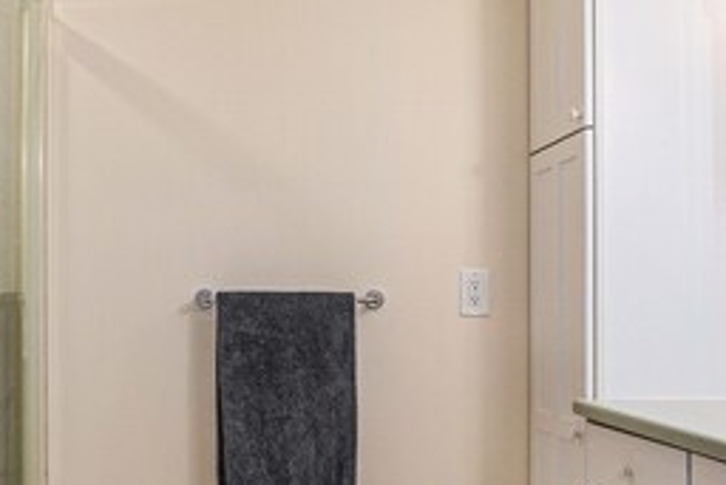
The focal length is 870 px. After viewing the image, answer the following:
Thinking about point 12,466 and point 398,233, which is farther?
point 398,233

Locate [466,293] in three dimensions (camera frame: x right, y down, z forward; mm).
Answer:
(252, 136, 2304)

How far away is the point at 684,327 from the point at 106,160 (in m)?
1.40

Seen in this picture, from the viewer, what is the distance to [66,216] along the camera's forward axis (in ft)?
7.11

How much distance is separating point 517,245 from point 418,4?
0.67 metres

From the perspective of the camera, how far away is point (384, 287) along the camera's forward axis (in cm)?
228

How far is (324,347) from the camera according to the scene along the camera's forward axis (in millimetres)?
2151

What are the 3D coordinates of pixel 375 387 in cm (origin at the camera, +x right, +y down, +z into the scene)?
(2, 37, 225)

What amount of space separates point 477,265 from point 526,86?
47 cm

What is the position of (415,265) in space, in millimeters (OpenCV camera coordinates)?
(123, 63, 2297)

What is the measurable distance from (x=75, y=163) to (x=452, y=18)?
1.04 m

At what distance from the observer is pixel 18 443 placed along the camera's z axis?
1.84 meters

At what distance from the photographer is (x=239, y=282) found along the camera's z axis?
2224 mm

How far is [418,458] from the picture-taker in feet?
7.42

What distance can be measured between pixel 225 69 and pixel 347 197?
45 centimetres

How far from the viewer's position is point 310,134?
228 centimetres

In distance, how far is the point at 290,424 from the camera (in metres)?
2.11

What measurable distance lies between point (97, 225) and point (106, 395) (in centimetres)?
44

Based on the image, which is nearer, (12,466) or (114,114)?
(12,466)

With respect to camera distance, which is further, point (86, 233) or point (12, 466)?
point (86, 233)

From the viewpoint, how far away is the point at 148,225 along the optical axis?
7.20ft
